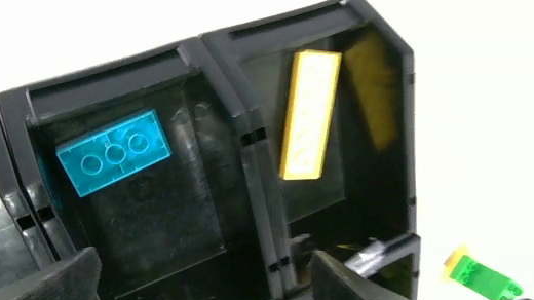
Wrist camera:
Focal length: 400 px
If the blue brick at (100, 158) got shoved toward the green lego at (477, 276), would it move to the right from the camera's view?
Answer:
yes
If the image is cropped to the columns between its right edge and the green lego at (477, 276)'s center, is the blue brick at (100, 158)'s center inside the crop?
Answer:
no
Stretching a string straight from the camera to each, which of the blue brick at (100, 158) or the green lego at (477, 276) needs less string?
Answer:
the blue brick
